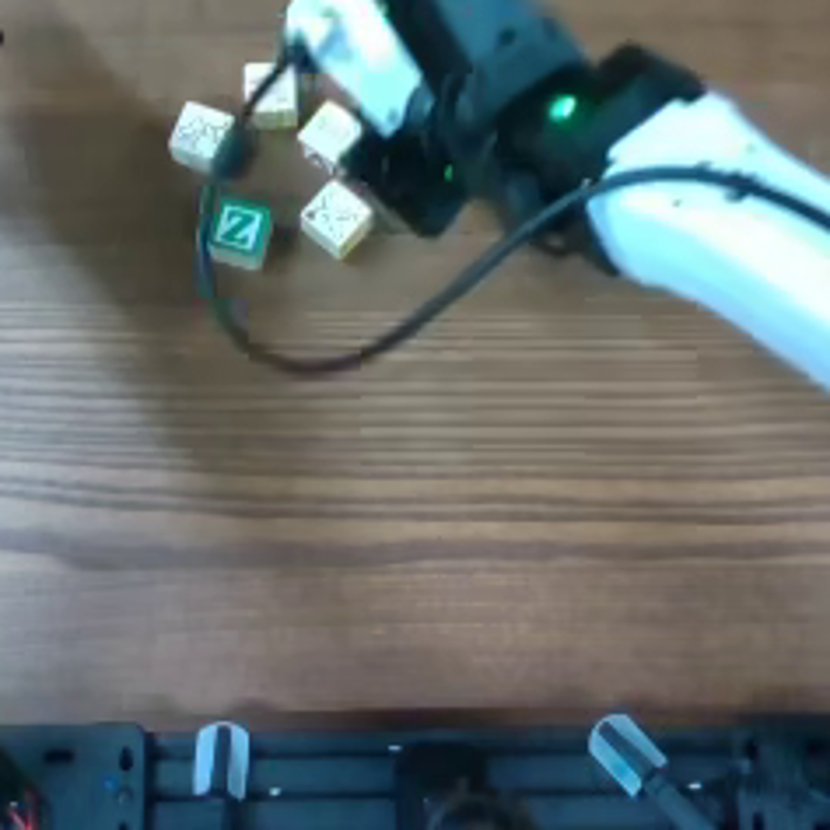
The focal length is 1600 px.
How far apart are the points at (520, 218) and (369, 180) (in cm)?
15.8
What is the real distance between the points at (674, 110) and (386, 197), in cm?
21.2
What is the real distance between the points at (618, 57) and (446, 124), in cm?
11.8
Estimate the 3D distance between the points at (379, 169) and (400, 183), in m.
0.013
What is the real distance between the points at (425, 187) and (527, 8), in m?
0.149
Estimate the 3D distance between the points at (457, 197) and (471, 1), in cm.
16.1
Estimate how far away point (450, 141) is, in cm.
72.5
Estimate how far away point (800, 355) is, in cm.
53.9
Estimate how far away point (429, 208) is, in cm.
78.2
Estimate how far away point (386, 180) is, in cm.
77.3
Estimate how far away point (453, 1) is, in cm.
64.5
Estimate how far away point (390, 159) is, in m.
0.773
